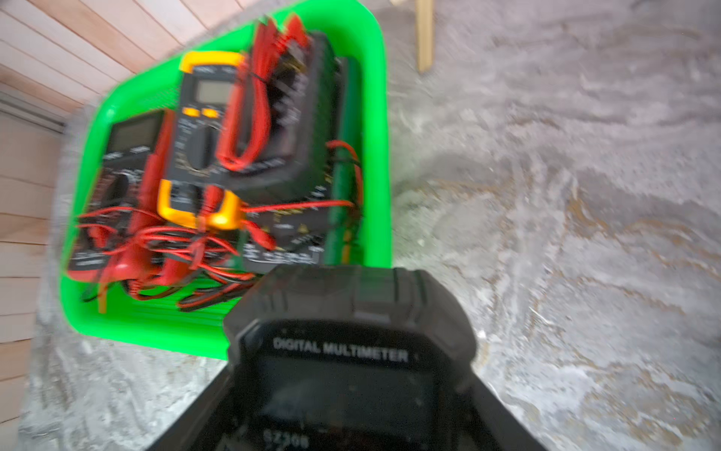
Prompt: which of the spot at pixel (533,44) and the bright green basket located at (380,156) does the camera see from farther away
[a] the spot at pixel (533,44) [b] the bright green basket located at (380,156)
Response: [a]

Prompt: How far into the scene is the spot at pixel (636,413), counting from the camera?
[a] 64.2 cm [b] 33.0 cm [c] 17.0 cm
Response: [c]

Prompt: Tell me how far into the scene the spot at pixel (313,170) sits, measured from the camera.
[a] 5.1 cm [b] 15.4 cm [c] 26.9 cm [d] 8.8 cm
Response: [b]

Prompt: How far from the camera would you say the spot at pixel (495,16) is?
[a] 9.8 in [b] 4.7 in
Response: [a]

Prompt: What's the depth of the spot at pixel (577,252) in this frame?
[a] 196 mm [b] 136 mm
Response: [a]

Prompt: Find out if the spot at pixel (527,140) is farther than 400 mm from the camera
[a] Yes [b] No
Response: [b]

